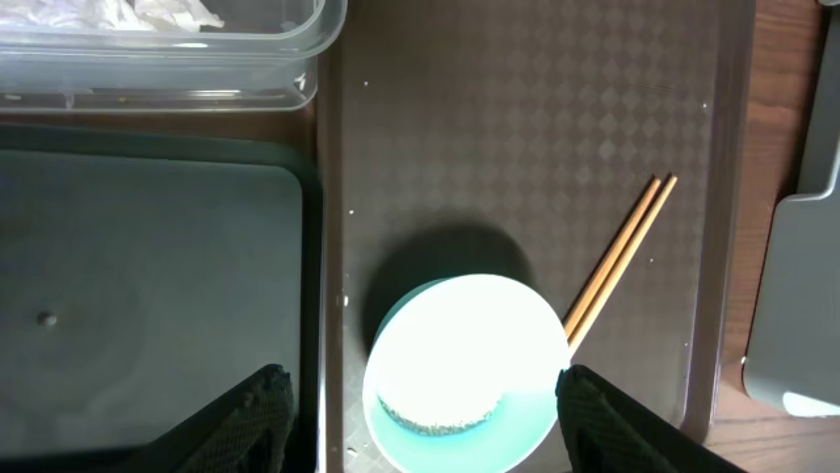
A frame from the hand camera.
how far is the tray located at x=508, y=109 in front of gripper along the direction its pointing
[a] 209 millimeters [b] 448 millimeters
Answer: a
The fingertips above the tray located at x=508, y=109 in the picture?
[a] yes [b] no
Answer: b
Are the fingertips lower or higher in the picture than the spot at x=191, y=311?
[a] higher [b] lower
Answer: b
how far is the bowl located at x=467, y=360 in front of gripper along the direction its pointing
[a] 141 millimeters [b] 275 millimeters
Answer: a
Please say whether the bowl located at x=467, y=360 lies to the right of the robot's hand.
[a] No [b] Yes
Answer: b
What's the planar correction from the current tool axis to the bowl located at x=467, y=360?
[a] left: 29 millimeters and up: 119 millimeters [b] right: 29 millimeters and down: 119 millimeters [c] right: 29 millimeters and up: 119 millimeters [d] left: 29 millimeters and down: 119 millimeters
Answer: b
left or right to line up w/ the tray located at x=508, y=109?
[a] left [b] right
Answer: b
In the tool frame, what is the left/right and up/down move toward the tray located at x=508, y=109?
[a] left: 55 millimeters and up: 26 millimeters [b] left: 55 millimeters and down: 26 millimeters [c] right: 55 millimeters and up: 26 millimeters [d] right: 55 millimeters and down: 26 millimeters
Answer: c
